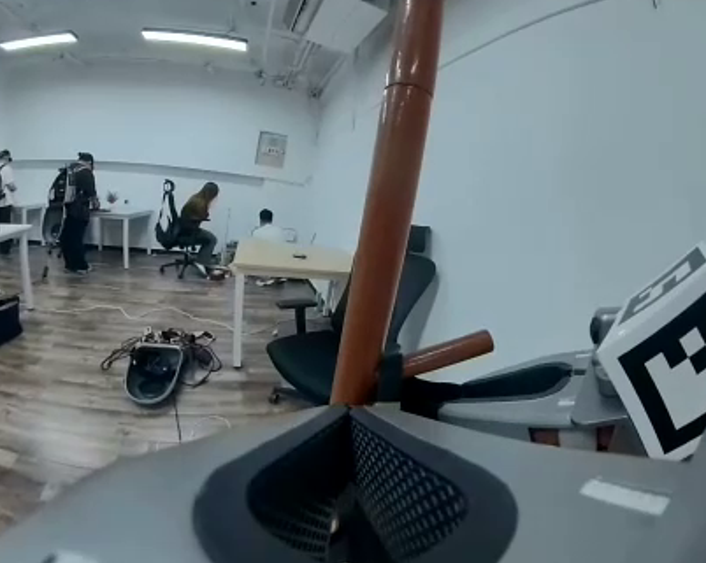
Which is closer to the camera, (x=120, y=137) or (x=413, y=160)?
(x=413, y=160)

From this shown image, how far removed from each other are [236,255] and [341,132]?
2238mm

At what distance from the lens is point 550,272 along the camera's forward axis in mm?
813

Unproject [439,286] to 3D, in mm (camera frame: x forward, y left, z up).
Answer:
(1353, -457, -28)

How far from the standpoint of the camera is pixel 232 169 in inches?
154.77

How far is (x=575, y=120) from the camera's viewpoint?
2.252 feet

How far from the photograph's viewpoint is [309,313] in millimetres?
2933

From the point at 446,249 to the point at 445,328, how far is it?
1.334 feet

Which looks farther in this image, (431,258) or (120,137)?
(120,137)

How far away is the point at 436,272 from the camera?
1380 millimetres

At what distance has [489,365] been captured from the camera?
40.42 inches

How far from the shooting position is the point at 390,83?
0.451ft

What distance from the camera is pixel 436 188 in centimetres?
141.1

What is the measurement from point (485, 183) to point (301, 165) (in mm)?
3930

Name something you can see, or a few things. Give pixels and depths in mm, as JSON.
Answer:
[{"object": "pole", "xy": [401, 132], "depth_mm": 141}, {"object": "peg", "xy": [453, 355], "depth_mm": 173}]

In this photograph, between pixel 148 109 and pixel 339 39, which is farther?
pixel 148 109

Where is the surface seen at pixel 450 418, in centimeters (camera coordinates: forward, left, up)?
(15.1, -6.1, -8.7)

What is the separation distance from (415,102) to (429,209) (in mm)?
1423
